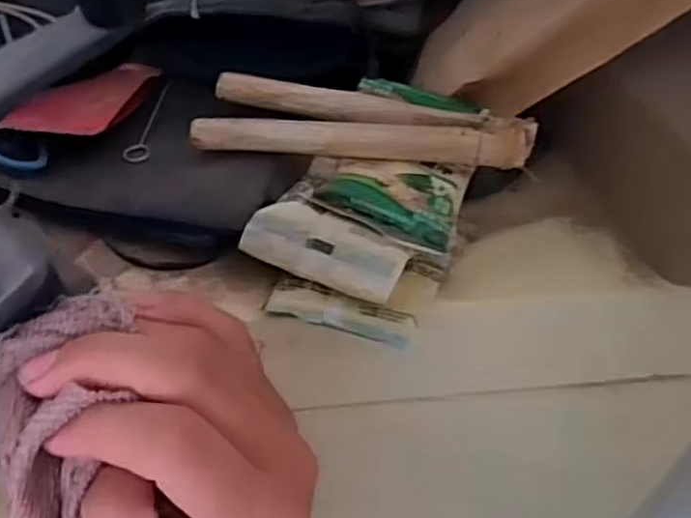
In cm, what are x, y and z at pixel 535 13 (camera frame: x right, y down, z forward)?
(9.3, -12.4, 37.6)

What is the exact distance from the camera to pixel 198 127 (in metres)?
0.36

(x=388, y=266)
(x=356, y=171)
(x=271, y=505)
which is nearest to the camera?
(x=271, y=505)

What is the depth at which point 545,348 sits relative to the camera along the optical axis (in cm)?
39.3

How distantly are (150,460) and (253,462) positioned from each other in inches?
1.14

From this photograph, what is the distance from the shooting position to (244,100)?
39.2 centimetres

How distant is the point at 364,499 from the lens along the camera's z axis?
560 millimetres

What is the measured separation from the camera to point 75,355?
0.19 meters

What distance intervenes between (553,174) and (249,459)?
0.30 m

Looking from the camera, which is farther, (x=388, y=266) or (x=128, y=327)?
(x=388, y=266)

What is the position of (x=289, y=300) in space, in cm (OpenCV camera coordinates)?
(-2.7, 1.8, 33.2)

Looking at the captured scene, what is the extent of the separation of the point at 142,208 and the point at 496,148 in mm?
170

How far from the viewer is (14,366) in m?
0.19

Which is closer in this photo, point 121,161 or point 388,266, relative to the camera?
point 388,266

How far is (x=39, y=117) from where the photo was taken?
0.35m

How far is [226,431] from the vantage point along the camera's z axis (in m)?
0.19

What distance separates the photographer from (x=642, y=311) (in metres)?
0.40

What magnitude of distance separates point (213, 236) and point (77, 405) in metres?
0.16

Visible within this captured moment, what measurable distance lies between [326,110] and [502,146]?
0.09 meters

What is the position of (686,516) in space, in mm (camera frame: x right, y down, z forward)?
(237, 182, 573)

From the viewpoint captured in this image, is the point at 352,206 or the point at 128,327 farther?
the point at 352,206

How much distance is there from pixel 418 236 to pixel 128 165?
0.15 meters

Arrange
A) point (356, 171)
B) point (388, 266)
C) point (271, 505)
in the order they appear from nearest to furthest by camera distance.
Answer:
point (271, 505) < point (388, 266) < point (356, 171)
